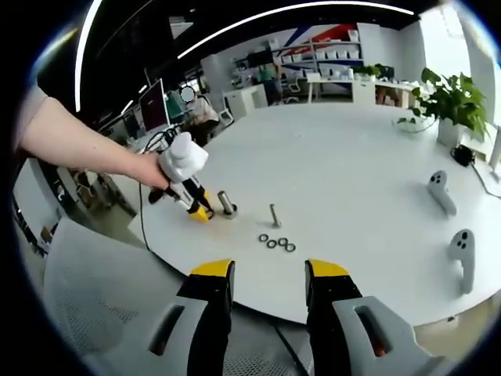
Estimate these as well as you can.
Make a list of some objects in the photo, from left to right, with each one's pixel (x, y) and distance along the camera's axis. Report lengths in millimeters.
1. black computer monitor: [131, 124]; 3367 mm
2. black computer monitor: [153, 106]; 650 mm
3. metal cylinder: [228, 207]; 365 mm
4. white cabinet: [241, 103]; 3212 mm
5. black computer monitor: [261, 58]; 3086 mm
6. office chair: [288, 88]; 4111 mm
7. white cabinet: [363, 92]; 2018 mm
8. green potted plant: [372, 72]; 1964 mm

